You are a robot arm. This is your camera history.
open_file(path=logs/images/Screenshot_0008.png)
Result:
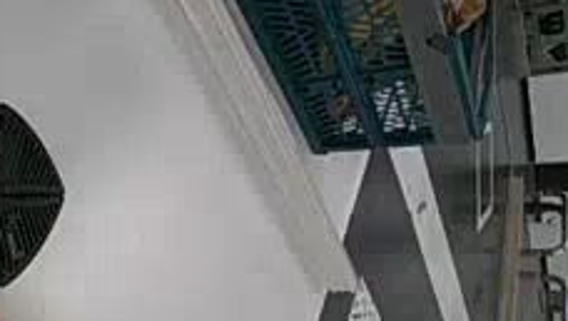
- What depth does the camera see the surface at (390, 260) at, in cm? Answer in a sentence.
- Its depth is about 318.4 centimeters.
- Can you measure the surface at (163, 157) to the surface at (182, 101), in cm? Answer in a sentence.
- That's roughly 4.8 centimeters.
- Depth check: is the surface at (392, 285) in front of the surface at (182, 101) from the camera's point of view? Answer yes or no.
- no
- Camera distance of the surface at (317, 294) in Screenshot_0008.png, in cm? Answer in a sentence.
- The surface at (317, 294) in Screenshot_0008.png sits about 56.1 centimeters away.
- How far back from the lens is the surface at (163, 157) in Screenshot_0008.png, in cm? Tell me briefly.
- Around 36.4 centimeters.
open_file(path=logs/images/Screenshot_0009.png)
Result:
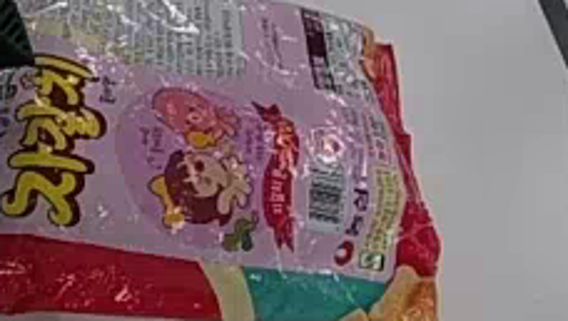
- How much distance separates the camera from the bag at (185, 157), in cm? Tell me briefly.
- 20.2 centimeters.
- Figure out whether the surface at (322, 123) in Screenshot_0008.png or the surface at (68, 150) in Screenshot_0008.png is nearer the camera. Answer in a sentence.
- The nearer one is the surface at (68, 150) in Screenshot_0008.png.
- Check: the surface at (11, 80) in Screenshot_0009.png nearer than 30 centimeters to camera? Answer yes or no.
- yes
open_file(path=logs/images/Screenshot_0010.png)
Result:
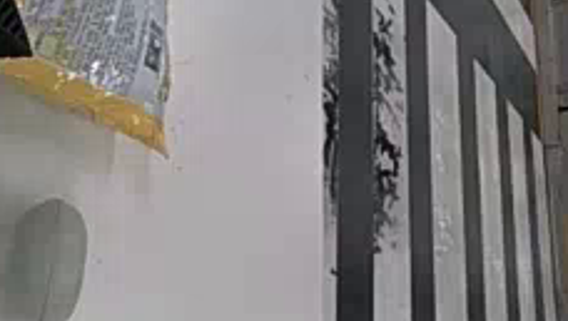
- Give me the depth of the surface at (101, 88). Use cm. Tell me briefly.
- Roughly 30.6 centimeters.
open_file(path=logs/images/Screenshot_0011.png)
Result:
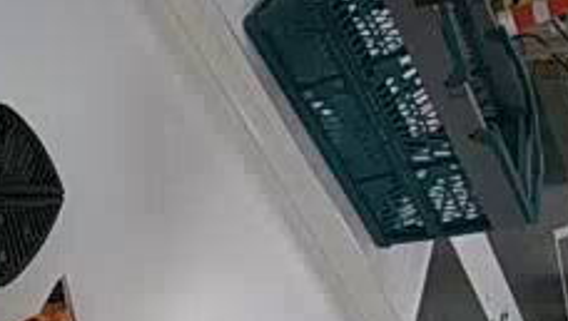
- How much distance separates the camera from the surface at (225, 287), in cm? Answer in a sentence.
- That's 39.4 centimeters.
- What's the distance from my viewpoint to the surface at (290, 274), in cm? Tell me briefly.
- Somewhere near 46.5 centimeters.
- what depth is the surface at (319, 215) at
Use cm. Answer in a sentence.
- I'd say 48.0 centimeters.
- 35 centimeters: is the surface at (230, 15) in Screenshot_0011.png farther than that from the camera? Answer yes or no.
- yes
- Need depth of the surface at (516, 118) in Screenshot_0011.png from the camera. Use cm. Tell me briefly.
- Roughly 65.8 centimeters from the viewpoint.
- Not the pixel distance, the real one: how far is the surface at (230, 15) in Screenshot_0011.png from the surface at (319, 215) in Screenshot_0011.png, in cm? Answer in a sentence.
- They're about 19.2 centimeters apart.
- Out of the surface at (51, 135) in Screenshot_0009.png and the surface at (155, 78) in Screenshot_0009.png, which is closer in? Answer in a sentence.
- The surface at (51, 135) in Screenshot_0009.png sits closer.
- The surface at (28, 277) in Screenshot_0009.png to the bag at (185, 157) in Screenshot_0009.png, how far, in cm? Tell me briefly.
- Around 7.0 centimeters.
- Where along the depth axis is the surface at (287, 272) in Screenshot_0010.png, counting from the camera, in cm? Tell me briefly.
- Close to 51.2 centimeters.
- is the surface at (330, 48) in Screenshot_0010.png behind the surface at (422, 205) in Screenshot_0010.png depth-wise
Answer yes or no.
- no
